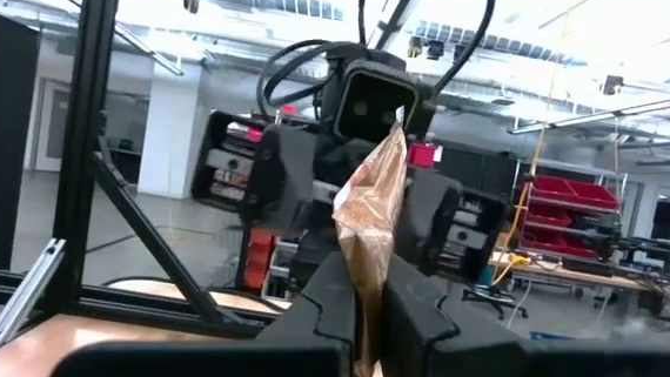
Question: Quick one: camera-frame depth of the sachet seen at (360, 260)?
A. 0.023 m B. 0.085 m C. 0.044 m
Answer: B

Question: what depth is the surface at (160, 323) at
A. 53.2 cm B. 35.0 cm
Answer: A

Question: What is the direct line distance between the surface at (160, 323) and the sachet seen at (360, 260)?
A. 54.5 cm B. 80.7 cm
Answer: A

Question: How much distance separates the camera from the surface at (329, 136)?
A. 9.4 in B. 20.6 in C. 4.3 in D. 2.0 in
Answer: A

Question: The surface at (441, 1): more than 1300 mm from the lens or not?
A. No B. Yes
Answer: B

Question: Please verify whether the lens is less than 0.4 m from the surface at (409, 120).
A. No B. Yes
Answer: B

